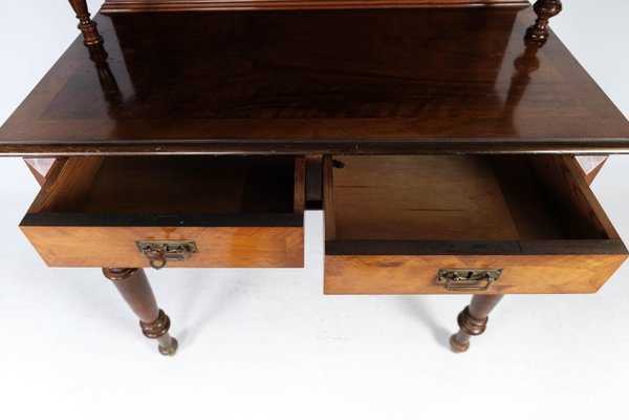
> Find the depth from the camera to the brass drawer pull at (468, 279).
Roughly 93.2cm.
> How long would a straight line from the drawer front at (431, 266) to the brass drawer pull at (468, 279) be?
Around 6.6cm, point to point.
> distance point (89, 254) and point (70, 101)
It comes to 22.4cm.
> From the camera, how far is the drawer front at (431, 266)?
90.6cm, roughly.
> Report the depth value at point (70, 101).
The camera is 95.0cm from point (70, 101).
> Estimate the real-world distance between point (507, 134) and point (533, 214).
Looks like 23.0cm.
